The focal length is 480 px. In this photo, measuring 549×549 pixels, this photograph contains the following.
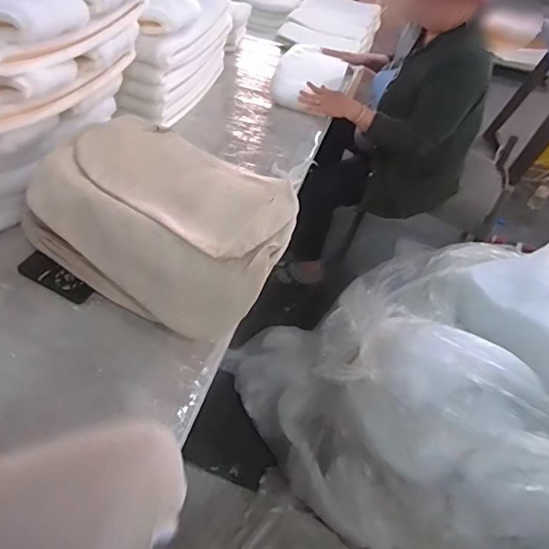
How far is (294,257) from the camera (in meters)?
1.976

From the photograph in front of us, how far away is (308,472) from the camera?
1326 millimetres

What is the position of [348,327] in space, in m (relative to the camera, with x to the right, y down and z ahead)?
(0.180, 0.124, 1.267)

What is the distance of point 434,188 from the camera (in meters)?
1.790

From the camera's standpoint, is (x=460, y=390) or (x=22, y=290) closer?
(x=22, y=290)

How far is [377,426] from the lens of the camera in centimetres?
117.1

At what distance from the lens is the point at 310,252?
194.8 cm

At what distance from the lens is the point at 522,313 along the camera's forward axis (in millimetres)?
1341

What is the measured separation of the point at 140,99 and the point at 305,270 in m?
1.019

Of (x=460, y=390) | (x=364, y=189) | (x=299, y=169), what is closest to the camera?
(x=460, y=390)

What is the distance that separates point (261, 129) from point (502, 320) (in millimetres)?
821

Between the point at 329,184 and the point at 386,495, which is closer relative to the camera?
the point at 386,495

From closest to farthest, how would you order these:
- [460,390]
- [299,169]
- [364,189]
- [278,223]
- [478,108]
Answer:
[278,223], [460,390], [299,169], [478,108], [364,189]

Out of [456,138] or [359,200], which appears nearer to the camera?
[456,138]

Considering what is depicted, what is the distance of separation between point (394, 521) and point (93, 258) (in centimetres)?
89.3

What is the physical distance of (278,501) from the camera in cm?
148.5

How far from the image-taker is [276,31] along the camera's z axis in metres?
2.558

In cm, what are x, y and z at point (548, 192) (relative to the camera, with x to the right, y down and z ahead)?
(137.8, -43.8, 260.3)

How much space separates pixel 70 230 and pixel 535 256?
118.5cm

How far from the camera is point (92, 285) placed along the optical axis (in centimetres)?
93.0

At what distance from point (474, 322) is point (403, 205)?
0.610 metres

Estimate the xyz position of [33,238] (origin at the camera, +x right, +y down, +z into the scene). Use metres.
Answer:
(-0.515, -0.076, 0.975)

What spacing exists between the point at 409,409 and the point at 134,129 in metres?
0.842
